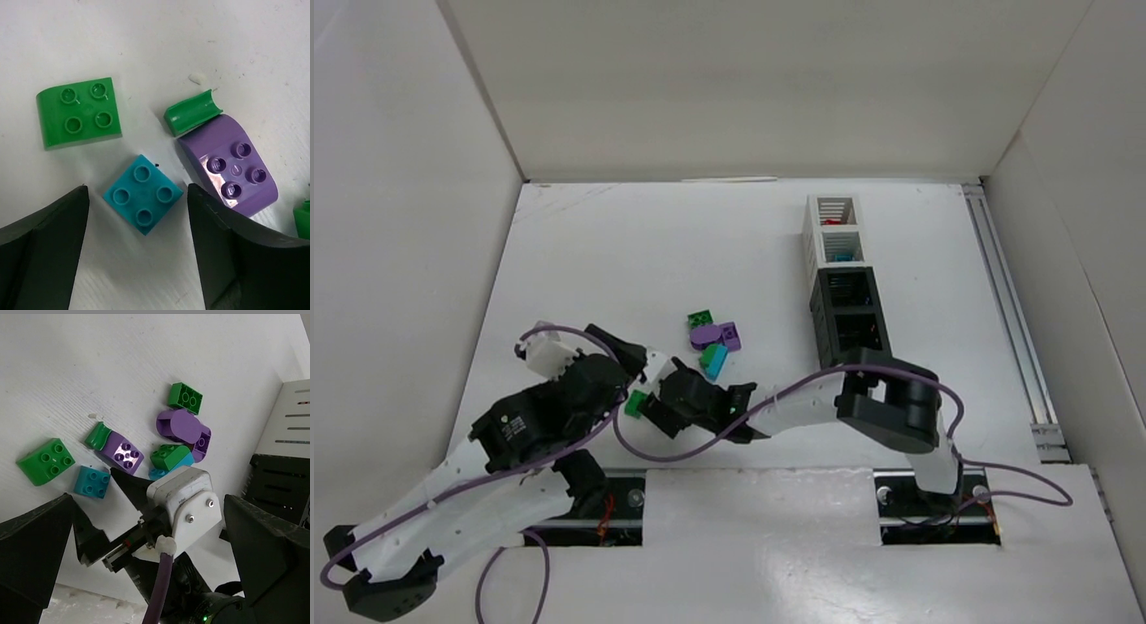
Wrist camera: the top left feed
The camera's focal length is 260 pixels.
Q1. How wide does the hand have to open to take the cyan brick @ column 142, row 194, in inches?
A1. Approximately 1.2 in.

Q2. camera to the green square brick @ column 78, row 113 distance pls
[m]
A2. The green square brick @ column 78, row 113 sits about 0.136 m away.

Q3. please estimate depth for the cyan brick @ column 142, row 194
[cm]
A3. 13.5 cm.

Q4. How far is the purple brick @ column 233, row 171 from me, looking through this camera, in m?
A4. Estimated at 0.137 m.

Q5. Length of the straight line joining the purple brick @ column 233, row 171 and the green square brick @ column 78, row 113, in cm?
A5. Roughly 8.9 cm.

